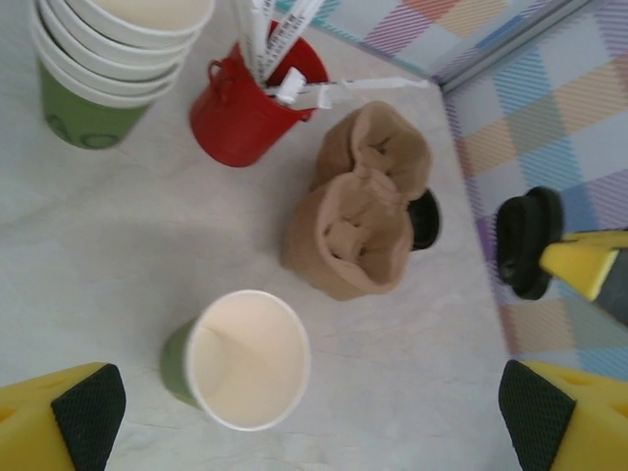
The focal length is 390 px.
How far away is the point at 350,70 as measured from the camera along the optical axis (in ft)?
1.972

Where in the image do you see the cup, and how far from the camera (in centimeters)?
(247,359), 32.9 centimeters

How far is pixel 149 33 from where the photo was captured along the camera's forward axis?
0.199 metres

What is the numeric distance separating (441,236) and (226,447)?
1.466 feet

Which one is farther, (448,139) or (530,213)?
(448,139)

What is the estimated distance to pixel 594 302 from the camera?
0.790 feet

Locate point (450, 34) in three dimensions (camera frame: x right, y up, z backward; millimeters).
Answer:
(258, 366, -692)

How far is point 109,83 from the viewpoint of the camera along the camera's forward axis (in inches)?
9.07

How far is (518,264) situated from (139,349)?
301 mm

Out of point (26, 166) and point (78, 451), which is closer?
point (78, 451)

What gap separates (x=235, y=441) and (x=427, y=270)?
0.363 meters

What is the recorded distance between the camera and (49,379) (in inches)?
3.15

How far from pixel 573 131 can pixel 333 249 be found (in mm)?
536

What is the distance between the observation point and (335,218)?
400 mm

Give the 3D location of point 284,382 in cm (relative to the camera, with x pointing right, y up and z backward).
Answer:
(-1.8, -10.5, -27.7)

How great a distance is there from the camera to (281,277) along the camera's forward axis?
413 millimetres

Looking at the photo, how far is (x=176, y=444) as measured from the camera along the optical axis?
0.306 meters
